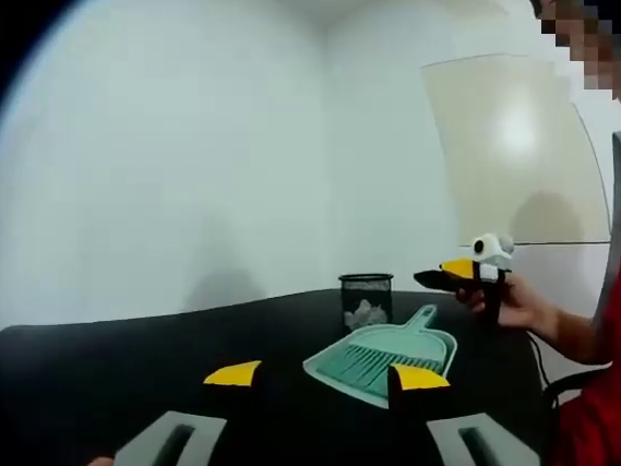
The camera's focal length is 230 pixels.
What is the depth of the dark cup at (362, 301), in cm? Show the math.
True size ≈ 8.0 cm
Opposite edges: (341, 303), (390, 300)
Size in pixels = sqrt((390 - 341)^2 + (303 - 300)^2) = 49 px
Depth = focal length * true size / size in pixels = 230 * 8.0 / 49 = 37.6 cm
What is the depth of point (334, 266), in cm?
97.4
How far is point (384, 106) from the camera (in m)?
0.79
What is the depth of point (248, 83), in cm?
63.5
